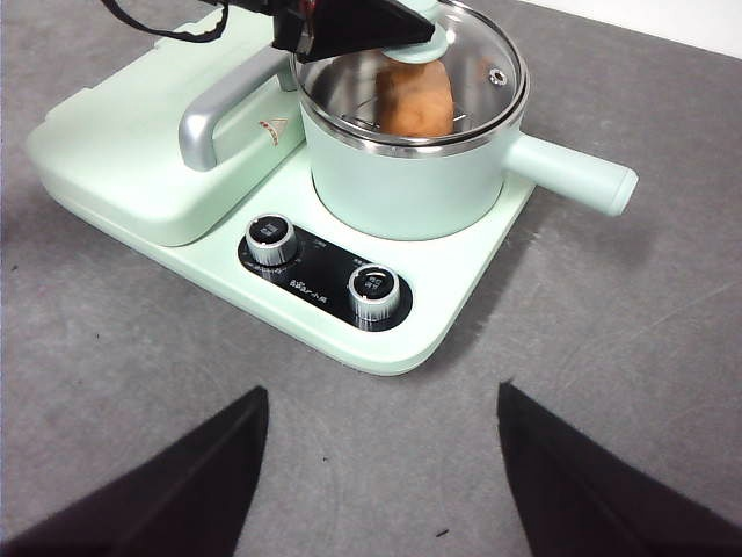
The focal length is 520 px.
With fingertips that can travel 6 inches in a straight line, would the gripper fail to reach the lid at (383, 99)?
1: No
2: Yes
2: Yes
Moving the gripper 30 inches ahead, are its fingertips carried past the orange-brown potato?
1: Yes
2: No
1: Yes
Should the gripper move to the right or to the left in order to pull away from the orange-brown potato?
1: right
2: left
2: left
